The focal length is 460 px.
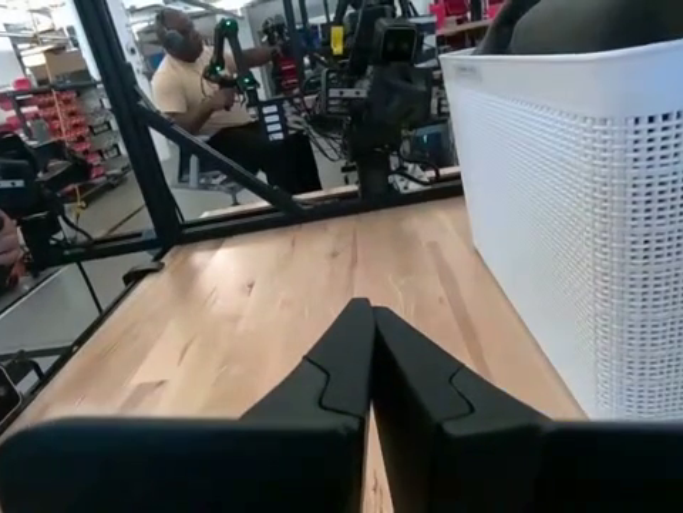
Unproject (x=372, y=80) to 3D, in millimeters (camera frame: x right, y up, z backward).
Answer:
(37, 219, -571)

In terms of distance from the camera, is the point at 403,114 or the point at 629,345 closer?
the point at 629,345

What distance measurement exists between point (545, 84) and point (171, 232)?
0.699m

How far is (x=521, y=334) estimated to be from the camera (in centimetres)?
39.6

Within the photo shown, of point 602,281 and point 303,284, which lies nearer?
point 602,281

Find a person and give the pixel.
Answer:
[189, 86]

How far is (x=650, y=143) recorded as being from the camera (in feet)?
0.647

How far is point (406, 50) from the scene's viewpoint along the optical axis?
1.864ft

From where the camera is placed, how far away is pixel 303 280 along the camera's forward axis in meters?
0.583

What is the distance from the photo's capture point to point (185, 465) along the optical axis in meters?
0.034

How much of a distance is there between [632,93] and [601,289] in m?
0.098

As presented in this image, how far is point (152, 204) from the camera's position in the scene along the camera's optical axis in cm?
77.2

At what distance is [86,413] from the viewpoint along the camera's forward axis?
15.91 inches

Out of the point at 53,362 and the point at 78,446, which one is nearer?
the point at 78,446

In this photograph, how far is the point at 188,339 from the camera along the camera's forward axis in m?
0.495

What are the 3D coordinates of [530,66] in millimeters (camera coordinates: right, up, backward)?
(101, 102, -249)

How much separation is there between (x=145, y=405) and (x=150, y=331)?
14.7cm

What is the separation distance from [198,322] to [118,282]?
258mm
